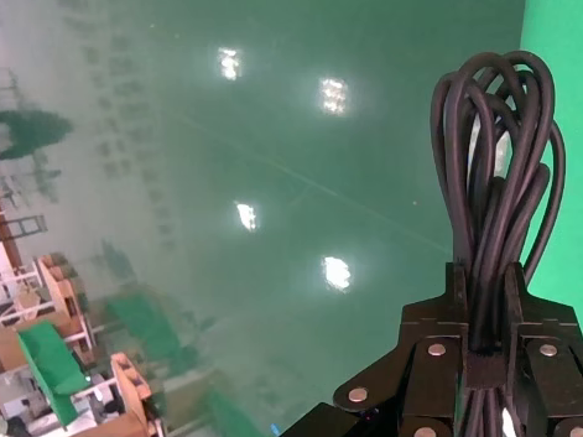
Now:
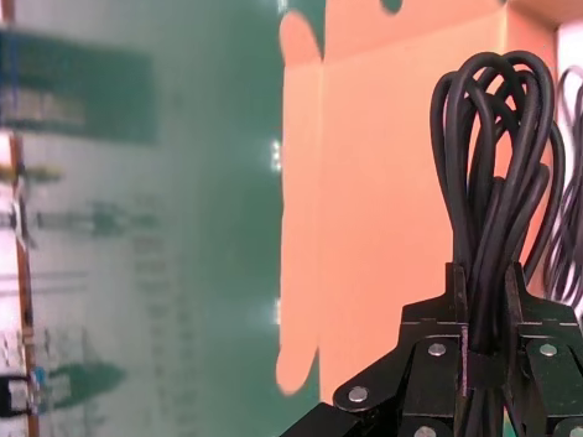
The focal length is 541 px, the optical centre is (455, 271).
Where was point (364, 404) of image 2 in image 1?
on the gripper
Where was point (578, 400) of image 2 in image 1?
on the gripper
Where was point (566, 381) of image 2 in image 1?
on the gripper
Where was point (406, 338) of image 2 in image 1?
on the gripper
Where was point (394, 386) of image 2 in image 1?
on the gripper
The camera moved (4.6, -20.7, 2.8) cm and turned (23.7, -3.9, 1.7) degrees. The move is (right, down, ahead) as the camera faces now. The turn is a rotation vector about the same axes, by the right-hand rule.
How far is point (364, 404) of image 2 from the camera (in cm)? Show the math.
Same point in image 1: it moves with the camera, so can't triangulate
Depth ≈ 10.6 cm
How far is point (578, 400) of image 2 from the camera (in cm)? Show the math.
Same point in image 1: it moves with the camera, so can't triangulate
Depth ≈ 10.6 cm
